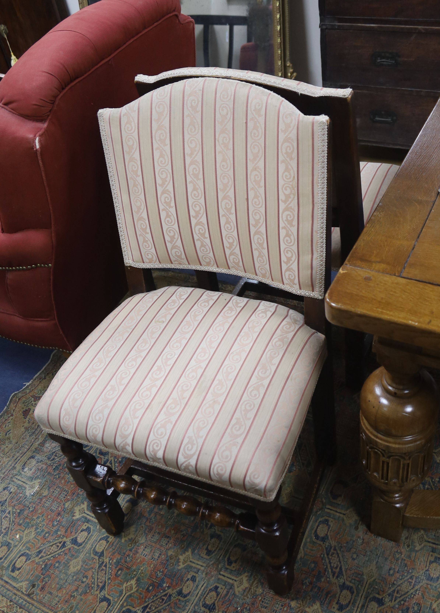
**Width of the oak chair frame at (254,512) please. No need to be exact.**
0.6 metres

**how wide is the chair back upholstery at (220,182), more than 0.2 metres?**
yes

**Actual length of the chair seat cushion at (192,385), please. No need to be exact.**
0.5 metres

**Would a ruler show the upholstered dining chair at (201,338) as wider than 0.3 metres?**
yes

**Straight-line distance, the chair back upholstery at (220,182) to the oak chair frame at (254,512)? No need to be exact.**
0.6 metres

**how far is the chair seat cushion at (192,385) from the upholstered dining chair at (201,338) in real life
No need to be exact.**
0.1 metres

